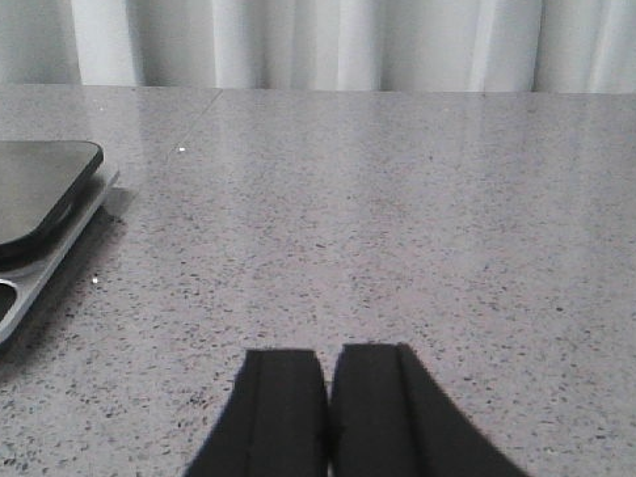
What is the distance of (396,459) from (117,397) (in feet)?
0.639

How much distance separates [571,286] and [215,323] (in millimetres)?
178

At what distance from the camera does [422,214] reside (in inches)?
15.94

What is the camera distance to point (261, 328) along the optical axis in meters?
0.294

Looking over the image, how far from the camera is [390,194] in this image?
43.3cm

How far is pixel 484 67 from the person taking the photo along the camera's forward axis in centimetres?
67.8

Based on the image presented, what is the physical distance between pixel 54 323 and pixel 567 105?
0.523m

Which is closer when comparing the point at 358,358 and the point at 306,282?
the point at 358,358

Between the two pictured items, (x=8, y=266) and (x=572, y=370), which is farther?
(x=8, y=266)

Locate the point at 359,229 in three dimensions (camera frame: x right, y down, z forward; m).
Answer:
(0.025, -0.005, 0.384)

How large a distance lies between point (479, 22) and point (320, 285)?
0.448m

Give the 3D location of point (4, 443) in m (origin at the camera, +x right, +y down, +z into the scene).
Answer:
(-0.110, 0.072, 0.231)

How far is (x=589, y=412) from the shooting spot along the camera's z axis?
247mm

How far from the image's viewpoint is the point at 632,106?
0.627 meters

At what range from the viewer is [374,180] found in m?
0.457

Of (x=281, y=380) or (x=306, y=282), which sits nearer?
(x=281, y=380)

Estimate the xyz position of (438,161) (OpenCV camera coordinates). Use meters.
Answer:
(0.092, -0.058, 0.490)

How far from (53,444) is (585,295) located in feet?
0.807

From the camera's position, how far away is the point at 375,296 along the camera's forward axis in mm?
318

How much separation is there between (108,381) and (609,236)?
285 millimetres

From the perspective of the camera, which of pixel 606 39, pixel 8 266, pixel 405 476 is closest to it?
pixel 405 476

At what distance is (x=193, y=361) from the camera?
0.893ft

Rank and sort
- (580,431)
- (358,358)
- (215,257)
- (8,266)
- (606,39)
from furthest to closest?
(606,39) > (215,257) > (8,266) > (580,431) > (358,358)
